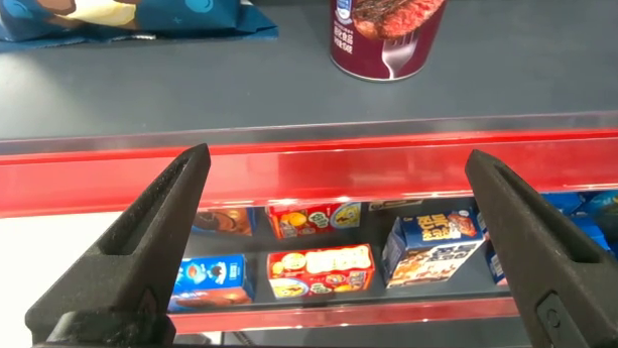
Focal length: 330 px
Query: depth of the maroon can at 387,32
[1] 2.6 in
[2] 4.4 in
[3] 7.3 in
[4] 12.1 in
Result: [3]
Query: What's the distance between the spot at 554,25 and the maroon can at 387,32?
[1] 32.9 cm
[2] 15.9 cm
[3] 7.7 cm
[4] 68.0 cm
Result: [2]
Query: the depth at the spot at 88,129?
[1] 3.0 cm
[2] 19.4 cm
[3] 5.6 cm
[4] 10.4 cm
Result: [2]
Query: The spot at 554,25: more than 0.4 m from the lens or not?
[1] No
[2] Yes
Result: [1]
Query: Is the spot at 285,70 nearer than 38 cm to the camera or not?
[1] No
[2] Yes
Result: [2]
